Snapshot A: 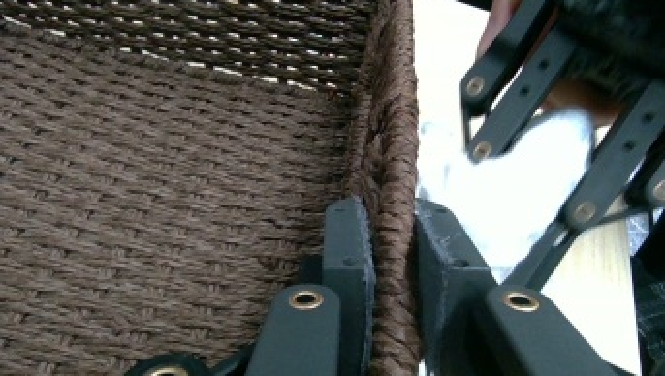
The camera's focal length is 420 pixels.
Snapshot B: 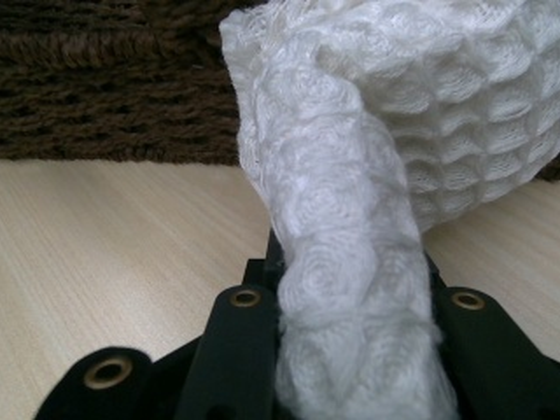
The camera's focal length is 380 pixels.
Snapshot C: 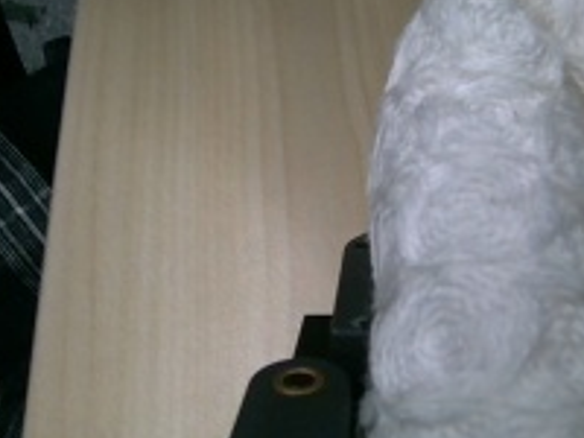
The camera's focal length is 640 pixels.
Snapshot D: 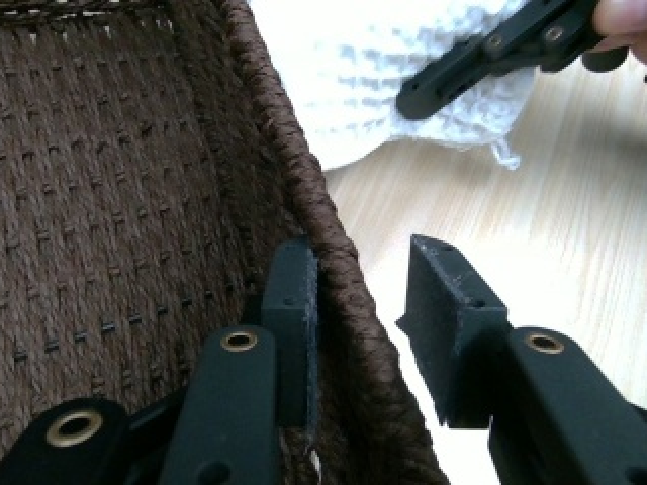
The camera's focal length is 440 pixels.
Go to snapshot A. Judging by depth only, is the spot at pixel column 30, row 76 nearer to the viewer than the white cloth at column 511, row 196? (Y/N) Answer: N.
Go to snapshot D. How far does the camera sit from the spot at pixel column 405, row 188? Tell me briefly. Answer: 260 mm from the camera.
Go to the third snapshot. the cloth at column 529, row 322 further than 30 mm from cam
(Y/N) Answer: Y.
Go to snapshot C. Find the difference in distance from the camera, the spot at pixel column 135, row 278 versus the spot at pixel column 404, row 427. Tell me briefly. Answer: Roughly 95 mm farther from the camera.
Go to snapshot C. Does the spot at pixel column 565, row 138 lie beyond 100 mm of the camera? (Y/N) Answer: N.
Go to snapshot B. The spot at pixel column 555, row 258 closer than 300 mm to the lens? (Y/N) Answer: Y.
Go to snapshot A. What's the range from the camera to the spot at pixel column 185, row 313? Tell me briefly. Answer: 195 mm, roughly.
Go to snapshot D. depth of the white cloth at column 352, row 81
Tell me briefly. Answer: Around 198 mm.
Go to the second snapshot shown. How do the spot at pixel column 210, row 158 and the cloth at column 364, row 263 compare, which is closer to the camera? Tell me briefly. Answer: the cloth at column 364, row 263
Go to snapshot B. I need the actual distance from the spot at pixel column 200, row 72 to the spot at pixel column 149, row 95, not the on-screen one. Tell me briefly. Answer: Straight line: 27 mm.
